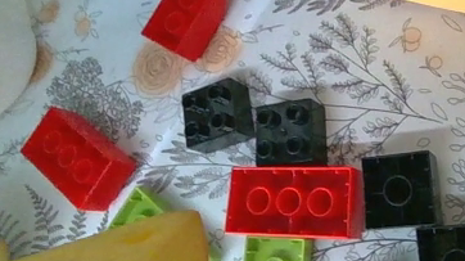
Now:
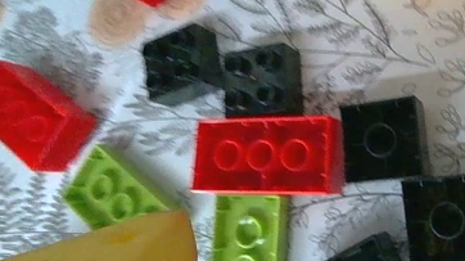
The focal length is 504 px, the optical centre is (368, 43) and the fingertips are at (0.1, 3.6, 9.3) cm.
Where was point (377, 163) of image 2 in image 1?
[394, 212]
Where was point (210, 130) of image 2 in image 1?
[242, 177]
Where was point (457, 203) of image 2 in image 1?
out of view
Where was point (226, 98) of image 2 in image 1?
[258, 147]
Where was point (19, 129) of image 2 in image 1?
[67, 170]
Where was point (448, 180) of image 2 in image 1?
[458, 228]
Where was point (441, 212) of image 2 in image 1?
[452, 258]
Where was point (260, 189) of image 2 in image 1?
[287, 233]
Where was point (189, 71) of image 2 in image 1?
[225, 122]
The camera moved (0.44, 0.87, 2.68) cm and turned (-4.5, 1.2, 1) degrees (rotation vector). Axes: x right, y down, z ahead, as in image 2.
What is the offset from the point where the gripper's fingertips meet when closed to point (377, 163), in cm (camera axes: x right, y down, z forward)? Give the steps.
Same point in image 1: (394, 212)
Lens distortion: small
With the camera's turn undone = (394, 212) rotated by (4.5, -1.2, -1) degrees = (385, 169)
Parallax in x = 385 - 377 = 8 px, too small to triangulate
Estimated depth ≈ 19.8 cm
Right of the camera = (x - centre x) * depth / focal length = (377 - 368) * 19.8 / 504 = 0.4 cm
Down from the camera = (y - centre y) * depth / focal length = (163 - 43) * 19.8 / 504 = 4.7 cm
From the fingertips = (right, down, depth) - fingertips = (0.4, 4.7, 19.8) - (0.1, 3.6, 9.3) = (0.3, 1.1, 10.5) cm
Between the fingers? no
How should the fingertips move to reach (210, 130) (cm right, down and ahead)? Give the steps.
Same point in image 1: (242, 177)
Lens distortion: small
With the camera's turn undone = (242, 177) rotated by (4.5, -1.2, -1) degrees = (235, 138)
Parallax in x = 235 - 210 = 25 px
Pixels from centre = 235 - 368 = -133 px
Depth = (focal length * move right - pixels from centre * move ahead) / parallax = (504 * 0.44 - (-133) * 2.68) / 25 = (221.76 - (-356.44)) / 25 = 578.2 / 25 = 23.1 cm
Right of the camera = (x - centre x) * depth / focal length = (210 - 368) * 23.1 / 504 = -7.2 cm
Down from the camera = (y - centre y) * depth / focal length = (130 - 43) * 23.1 / 504 = 4.0 cm
From the fingertips = (right, down, depth) - fingertips = (-7.2, 4.0, 23.1) - (0.1, 3.6, 9.3) = (-7.3, 0.4, 13.8) cm
Between the fingers? no
